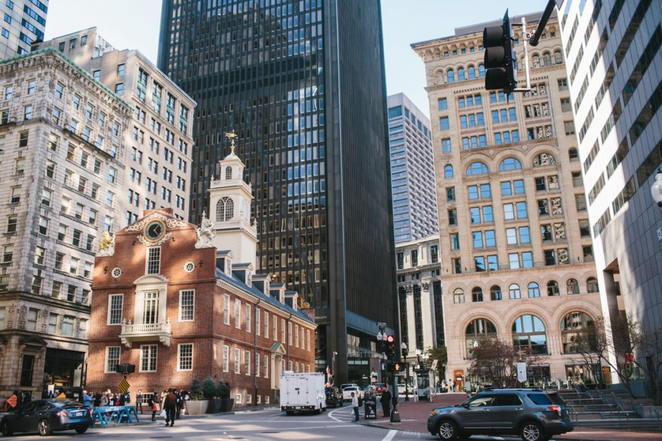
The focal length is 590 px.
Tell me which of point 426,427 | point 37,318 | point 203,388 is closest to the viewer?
point 426,427

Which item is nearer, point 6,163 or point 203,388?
point 203,388

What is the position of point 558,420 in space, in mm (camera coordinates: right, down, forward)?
(7425, 6548, 19359)

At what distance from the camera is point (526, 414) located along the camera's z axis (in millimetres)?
19625

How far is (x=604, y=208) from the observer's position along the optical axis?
52062 millimetres

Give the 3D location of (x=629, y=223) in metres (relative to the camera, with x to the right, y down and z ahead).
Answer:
(22.27, 0.24, 44.22)

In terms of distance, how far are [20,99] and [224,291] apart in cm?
3465

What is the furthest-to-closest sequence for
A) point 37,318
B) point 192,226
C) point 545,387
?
1. point 545,387
2. point 37,318
3. point 192,226

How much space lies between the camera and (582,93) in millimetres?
56062

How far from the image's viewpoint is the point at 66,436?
956 inches

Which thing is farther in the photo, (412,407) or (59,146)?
(59,146)

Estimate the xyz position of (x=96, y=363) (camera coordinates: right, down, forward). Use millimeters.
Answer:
(-19633, 11991, 49500)

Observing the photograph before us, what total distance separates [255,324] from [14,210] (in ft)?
91.2

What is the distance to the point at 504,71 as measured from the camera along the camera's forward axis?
336 inches

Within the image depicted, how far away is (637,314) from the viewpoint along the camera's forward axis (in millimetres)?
44219

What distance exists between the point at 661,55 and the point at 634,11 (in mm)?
5486

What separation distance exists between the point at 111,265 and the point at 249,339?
14164 millimetres

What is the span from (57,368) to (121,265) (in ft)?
63.2

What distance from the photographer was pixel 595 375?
49.6 meters

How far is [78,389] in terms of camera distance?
63094 millimetres

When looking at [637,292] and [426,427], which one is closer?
[426,427]

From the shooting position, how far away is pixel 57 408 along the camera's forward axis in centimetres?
2450

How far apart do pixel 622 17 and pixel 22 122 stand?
5772cm
